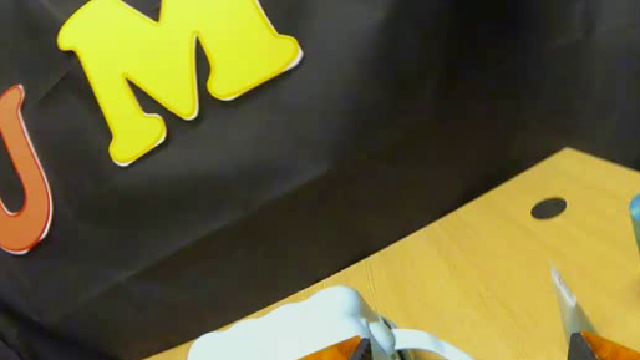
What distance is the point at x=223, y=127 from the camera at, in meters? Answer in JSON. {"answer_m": 0.578}
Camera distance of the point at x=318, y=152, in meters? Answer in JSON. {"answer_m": 0.585}
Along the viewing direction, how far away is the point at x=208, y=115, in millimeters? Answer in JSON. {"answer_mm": 573}
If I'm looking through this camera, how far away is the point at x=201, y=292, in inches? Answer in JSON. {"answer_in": 25.9}
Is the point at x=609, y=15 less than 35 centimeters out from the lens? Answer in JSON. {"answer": false}
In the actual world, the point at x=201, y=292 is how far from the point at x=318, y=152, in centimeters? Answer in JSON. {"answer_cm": 35.0}
